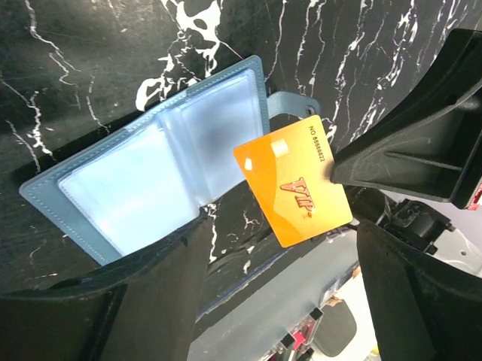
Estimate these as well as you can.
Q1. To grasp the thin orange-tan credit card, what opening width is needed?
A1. 4.9 cm

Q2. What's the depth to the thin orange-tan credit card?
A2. 19.4 cm

